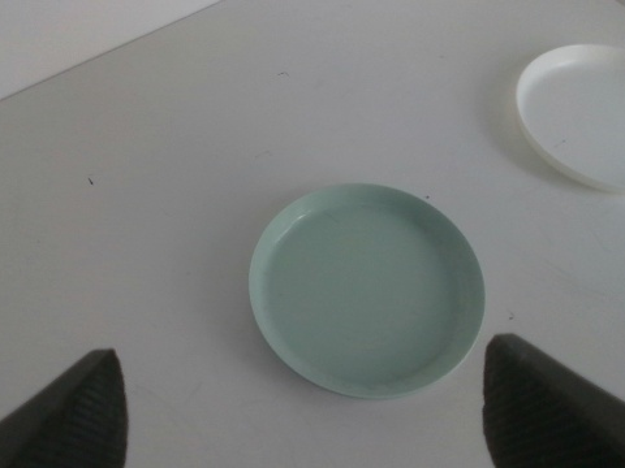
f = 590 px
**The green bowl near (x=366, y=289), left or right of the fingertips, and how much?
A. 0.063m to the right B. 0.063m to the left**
A

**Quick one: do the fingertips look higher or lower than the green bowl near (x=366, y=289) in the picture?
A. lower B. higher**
A

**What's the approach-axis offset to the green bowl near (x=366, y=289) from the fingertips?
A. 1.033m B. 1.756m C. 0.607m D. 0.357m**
D

